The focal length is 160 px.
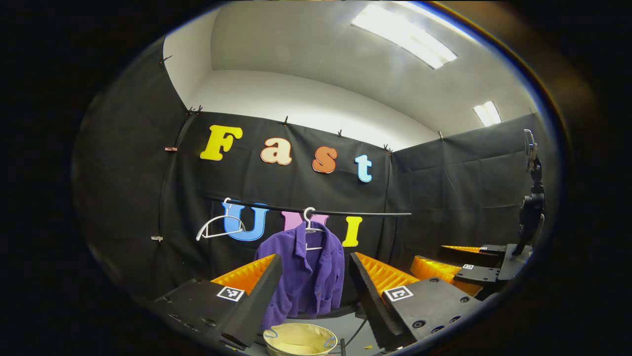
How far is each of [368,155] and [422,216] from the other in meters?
0.803

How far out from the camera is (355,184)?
1.298 m

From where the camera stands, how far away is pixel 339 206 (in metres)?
1.206

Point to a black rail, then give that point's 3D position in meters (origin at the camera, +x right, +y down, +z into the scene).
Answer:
(319,212), at (0.015, 0.136, 0.599)

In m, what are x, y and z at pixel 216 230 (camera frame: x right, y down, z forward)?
(-0.681, 0.377, 0.874)

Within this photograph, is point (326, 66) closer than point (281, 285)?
No

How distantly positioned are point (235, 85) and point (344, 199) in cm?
211.2

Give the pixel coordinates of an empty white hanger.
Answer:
(219,226)

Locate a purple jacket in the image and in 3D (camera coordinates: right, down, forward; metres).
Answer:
[306,277], at (-0.038, 0.437, 0.527)

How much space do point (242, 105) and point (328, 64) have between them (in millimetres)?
1324

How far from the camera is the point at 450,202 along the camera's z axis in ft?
2.744

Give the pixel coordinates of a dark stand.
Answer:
(531, 207)

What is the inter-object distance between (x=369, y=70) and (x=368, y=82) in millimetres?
257

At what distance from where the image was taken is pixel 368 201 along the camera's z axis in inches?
51.08

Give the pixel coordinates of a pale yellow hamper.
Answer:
[299, 339]

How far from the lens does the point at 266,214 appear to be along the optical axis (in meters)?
1.027

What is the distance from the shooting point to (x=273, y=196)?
1.067 m

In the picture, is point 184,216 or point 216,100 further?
point 216,100

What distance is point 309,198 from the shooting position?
1.147 m

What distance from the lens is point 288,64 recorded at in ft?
5.407

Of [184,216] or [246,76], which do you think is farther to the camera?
[246,76]

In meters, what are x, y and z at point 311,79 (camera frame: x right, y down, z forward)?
(-0.062, -1.779, 1.955)
